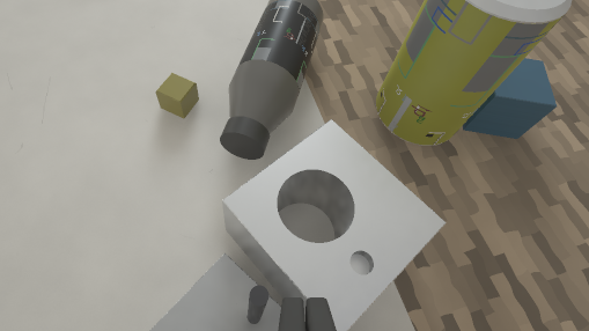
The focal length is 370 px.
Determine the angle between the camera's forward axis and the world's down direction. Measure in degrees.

approximately 29 degrees

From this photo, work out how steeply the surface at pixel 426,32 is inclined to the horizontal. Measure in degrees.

approximately 90 degrees

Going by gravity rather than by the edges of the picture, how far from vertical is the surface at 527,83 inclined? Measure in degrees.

approximately 90 degrees

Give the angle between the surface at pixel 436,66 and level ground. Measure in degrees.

approximately 90 degrees

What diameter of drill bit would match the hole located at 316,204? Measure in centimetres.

approximately 4 cm

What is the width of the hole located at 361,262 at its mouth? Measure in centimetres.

approximately 1 cm

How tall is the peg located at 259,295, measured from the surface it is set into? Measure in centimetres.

approximately 7 cm

